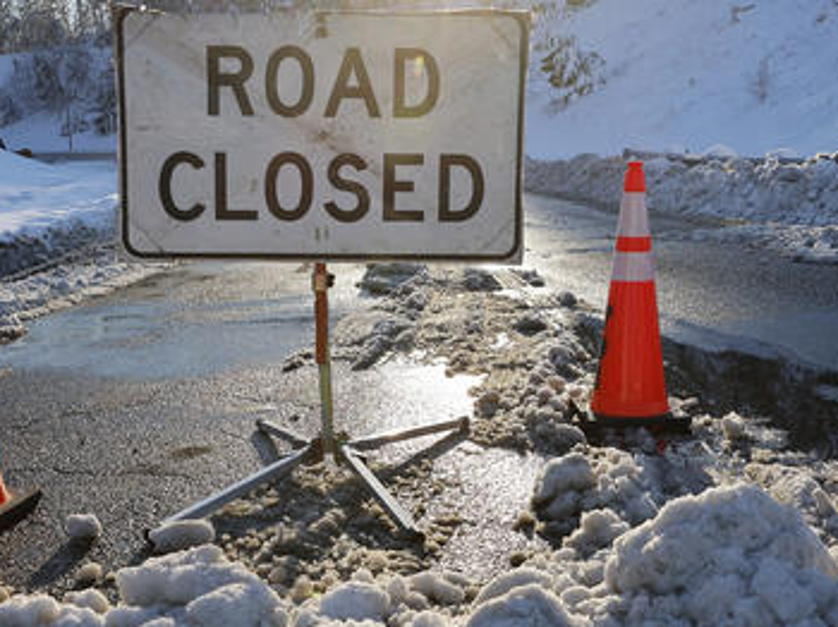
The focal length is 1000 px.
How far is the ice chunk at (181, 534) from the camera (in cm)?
309.8
